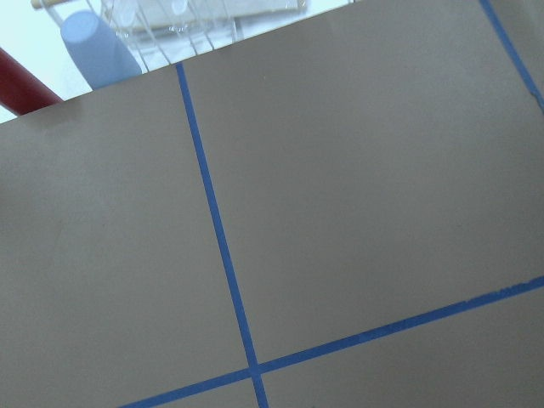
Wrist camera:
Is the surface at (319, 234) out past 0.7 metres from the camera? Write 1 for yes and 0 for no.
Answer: 0
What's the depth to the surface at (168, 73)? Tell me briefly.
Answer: Close to 0.537 metres.
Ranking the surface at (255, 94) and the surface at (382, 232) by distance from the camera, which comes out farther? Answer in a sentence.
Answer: The surface at (255, 94) is farther.
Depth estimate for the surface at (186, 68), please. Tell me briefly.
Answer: 0.535 metres from the camera.
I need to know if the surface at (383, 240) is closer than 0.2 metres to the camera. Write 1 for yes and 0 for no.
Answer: 0
